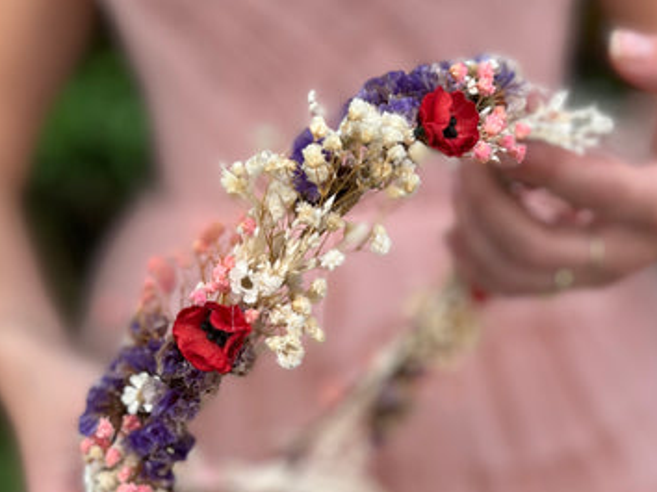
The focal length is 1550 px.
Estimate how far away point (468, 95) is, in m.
0.466
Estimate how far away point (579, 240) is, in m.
0.576
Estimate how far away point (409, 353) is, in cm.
61.9
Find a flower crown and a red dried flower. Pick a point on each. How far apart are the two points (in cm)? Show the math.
Flower crown: pixel (290, 277), depth ≈ 44.8 cm
Red dried flower: pixel (212, 335), depth ≈ 44.8 cm
Gap across the image ≈ 2.8 cm
Depth gap = 44.8 - 44.8 = 0.0 cm
Distance = √(gap across the image² + depth gap²) = √(2.8² + 0.0²) = 2.8 cm
